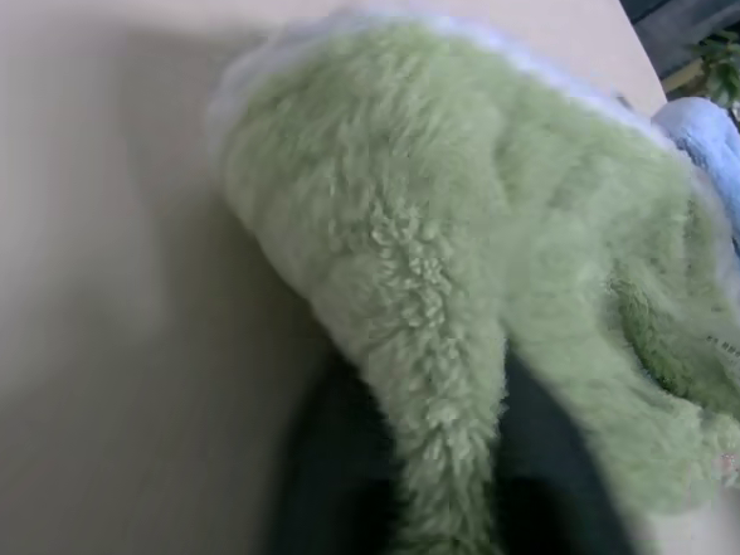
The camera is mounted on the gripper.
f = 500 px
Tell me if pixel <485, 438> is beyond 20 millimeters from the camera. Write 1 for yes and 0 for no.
1
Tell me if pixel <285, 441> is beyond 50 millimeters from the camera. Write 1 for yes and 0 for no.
1
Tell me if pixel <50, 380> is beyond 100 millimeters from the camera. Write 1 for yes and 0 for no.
0
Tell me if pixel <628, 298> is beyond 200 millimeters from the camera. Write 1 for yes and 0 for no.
0
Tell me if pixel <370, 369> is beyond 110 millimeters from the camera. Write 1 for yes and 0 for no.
0
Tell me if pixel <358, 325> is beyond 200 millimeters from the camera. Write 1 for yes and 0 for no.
0
